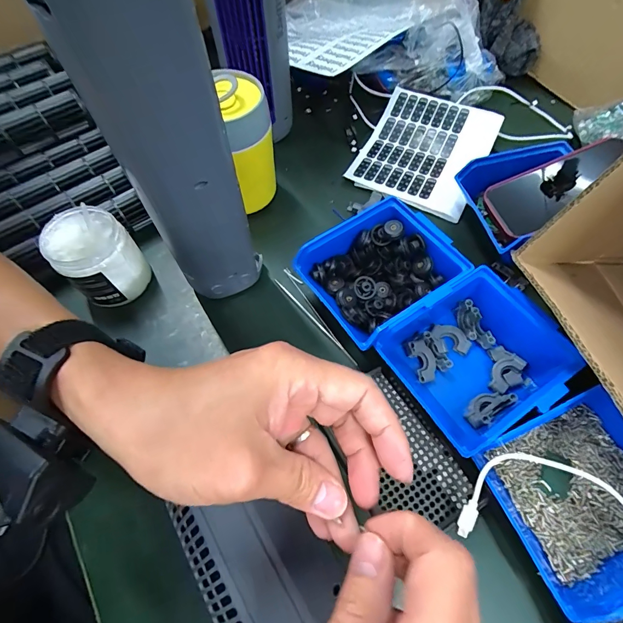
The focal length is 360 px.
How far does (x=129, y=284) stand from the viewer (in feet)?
1.245

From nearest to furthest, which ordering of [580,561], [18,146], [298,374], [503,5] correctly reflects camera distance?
[298,374]
[580,561]
[18,146]
[503,5]

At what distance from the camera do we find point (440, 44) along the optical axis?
1.622 ft

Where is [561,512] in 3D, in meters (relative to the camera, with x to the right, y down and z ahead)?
(0.197, 0.159, 0.283)

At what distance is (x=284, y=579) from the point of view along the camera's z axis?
211 mm

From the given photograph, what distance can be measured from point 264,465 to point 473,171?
39.6 cm

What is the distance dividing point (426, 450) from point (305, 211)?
1.080ft

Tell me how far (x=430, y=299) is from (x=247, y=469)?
0.733ft

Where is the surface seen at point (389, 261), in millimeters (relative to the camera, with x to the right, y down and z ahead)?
(85, -55, 392)

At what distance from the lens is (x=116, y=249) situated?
360 millimetres

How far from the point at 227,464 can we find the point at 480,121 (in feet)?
1.799

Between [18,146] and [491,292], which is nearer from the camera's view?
[491,292]

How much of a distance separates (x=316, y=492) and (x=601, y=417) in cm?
26.9

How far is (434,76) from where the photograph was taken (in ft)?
1.760

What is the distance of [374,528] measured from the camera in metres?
0.173

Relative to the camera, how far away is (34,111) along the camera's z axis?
1.447 ft

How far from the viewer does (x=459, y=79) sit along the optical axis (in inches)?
20.76

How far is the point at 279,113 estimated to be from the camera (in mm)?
490

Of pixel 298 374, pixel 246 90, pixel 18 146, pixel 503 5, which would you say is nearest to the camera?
pixel 298 374

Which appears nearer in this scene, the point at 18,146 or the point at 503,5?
the point at 18,146

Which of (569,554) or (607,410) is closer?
(569,554)

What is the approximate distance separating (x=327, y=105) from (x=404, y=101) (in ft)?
0.388

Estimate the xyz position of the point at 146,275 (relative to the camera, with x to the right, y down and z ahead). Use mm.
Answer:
(-188, -41, 409)
